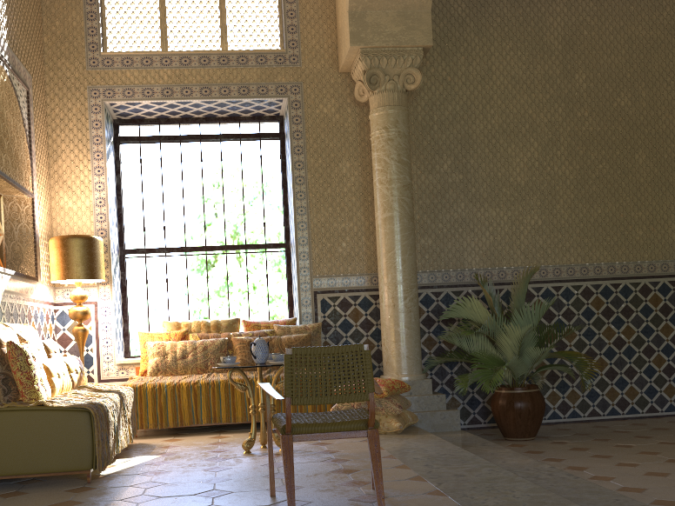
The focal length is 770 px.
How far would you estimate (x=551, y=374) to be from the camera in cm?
1236

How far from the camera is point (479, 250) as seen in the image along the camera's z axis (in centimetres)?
1240

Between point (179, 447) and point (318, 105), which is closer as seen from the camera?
point (179, 447)

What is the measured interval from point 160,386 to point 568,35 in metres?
8.56

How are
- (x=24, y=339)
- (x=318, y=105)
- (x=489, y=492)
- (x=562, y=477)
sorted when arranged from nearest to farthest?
(x=489, y=492) < (x=562, y=477) < (x=24, y=339) < (x=318, y=105)

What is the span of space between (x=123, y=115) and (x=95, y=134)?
95 centimetres

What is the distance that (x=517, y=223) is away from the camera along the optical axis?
494 inches

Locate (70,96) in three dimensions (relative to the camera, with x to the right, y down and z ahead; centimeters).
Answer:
(-404, -237, 1178)

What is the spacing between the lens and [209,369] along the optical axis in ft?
35.6

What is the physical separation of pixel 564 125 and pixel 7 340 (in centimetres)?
927

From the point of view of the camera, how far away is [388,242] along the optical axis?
11311mm

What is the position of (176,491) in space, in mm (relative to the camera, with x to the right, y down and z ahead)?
(-1378, 2038, 6391)

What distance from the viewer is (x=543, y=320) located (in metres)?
12.4

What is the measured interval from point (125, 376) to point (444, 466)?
6.07m

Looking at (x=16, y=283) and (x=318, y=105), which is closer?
(x=16, y=283)

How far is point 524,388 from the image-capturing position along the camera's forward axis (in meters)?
10.7

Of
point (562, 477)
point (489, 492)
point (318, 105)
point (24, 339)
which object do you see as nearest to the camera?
point (489, 492)

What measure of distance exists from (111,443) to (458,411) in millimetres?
5124

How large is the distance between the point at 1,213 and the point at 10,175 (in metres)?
0.69

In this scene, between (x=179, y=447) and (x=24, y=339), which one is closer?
(x=24, y=339)

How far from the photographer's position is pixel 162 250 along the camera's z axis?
12.7m

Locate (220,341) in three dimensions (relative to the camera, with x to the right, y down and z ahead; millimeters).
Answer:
(-1691, 1275, 11017)

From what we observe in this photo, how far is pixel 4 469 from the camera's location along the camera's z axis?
22.1ft
